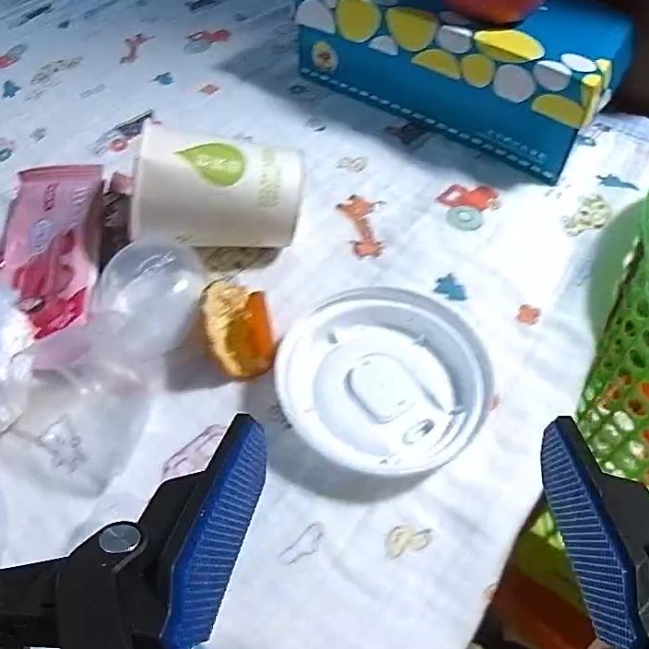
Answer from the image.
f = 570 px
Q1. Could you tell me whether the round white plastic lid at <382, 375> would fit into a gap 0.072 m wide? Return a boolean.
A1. false

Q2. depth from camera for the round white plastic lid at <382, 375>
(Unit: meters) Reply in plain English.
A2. The range from the camera to the round white plastic lid at <382, 375> is 0.262 m.

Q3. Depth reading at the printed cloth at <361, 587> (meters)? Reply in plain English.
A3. From the lens, the printed cloth at <361, 587> is about 0.200 m away.

